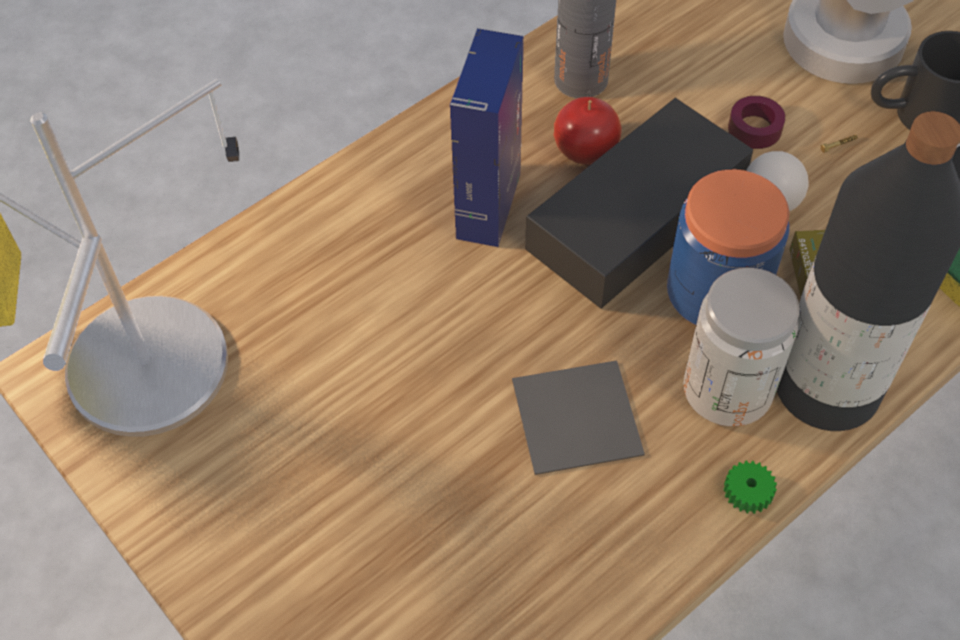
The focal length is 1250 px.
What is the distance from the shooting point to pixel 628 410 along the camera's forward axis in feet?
3.367

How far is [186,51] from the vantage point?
2.319m

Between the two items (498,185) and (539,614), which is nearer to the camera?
(539,614)

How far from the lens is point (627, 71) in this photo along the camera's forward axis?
1.244 m

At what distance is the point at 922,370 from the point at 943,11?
0.444 meters

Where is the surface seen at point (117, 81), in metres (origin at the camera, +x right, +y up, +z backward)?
(-0.659, 0.434, -2.279)

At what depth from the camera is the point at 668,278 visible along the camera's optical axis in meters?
1.082

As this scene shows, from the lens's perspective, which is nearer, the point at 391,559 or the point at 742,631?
the point at 391,559

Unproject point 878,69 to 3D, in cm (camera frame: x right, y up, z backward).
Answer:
(38.7, 24.3, -121.6)

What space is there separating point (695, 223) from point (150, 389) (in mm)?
462

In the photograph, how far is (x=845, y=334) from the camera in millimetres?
909

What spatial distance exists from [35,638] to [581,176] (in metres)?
1.069

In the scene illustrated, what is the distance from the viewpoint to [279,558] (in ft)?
3.154

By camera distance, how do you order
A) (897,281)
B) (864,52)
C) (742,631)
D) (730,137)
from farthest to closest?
(742,631) > (864,52) > (730,137) > (897,281)

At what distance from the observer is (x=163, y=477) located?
3.284 feet

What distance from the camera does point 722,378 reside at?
0.961 m

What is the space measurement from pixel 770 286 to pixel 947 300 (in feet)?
0.779
